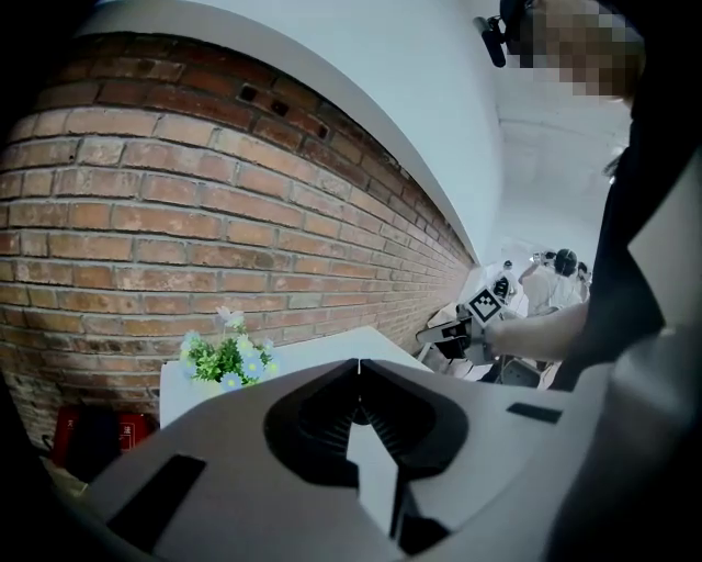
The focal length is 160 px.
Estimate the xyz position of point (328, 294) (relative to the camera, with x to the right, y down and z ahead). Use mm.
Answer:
(-84, 49, 562)

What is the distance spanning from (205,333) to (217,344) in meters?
0.047

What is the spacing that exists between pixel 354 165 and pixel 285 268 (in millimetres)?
358

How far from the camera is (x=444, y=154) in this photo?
1.541 feet

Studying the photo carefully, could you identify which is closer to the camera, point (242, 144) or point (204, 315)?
point (242, 144)

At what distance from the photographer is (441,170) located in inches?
19.32

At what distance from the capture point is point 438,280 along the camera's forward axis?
1327mm

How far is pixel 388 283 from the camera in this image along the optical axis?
0.798m

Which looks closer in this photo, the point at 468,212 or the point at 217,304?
the point at 217,304

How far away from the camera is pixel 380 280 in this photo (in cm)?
73.5

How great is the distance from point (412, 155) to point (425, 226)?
484 millimetres

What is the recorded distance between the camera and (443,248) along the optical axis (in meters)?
1.146

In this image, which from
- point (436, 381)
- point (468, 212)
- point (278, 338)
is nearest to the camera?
point (436, 381)

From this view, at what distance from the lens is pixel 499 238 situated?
7.062 feet

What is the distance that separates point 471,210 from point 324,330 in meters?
1.128

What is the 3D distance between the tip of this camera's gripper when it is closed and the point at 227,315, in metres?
0.320

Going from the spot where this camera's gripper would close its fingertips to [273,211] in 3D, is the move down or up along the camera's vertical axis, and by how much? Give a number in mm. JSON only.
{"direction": "up", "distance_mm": 214}

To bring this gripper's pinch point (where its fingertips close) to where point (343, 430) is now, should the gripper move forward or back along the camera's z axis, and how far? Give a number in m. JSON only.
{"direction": "back", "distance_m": 0.027}

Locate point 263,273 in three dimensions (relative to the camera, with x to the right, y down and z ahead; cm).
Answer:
(-22.3, -1.7, 38.7)

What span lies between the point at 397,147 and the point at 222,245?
1.700 feet

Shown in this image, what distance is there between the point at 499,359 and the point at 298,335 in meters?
0.563

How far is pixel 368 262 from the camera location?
63.6 cm

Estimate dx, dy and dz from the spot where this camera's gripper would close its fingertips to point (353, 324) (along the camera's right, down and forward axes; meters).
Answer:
(-0.004, 0.144, 0.622)

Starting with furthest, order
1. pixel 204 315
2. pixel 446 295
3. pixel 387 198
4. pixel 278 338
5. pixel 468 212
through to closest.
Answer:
1. pixel 446 295
2. pixel 468 212
3. pixel 387 198
4. pixel 278 338
5. pixel 204 315

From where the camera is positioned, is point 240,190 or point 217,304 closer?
point 240,190

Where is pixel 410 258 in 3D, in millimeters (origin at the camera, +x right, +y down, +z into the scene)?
(307, -117, 852)

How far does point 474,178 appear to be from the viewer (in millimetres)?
774
